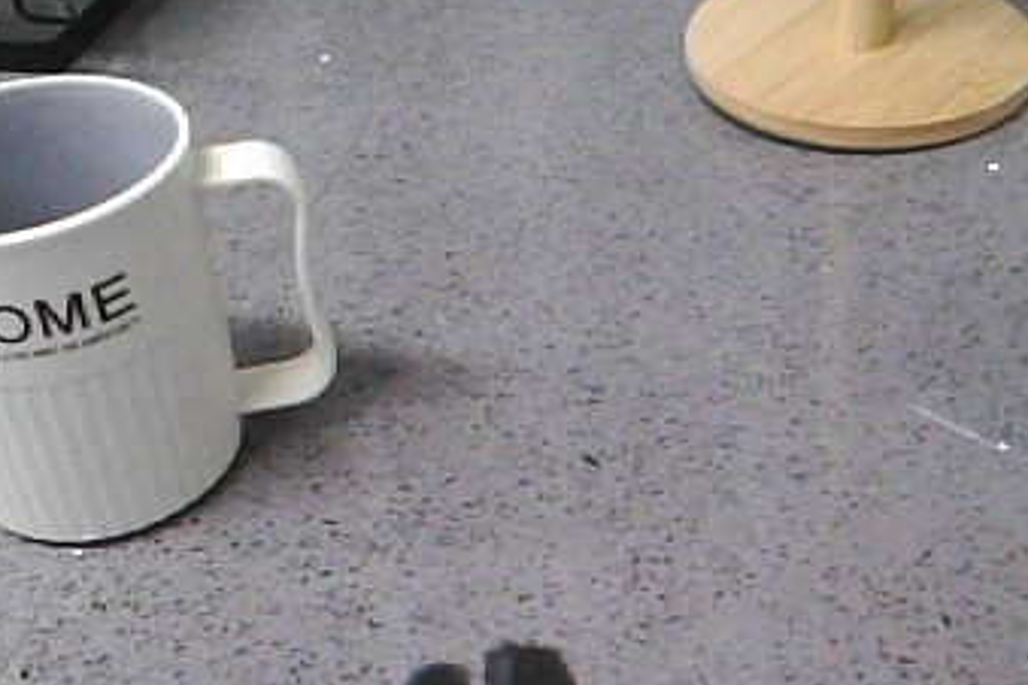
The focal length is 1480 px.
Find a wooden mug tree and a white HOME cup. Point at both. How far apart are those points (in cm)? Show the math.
Wooden mug tree: at (865, 50), depth: about 53.8 cm
White HOME cup: at (40, 319), depth: about 33.6 cm
Gap across the image: about 26.0 cm
Depth gap = 53.8 - 33.6 = 20.2 cm
Straight-line distance = sqrt(gap across the image^2 + depth gap^2) = sqrt(26.0^2 + 20.2^2) = 32.9 cm
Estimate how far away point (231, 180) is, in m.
0.362
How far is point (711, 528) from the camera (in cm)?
37.2
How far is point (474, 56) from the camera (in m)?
0.596
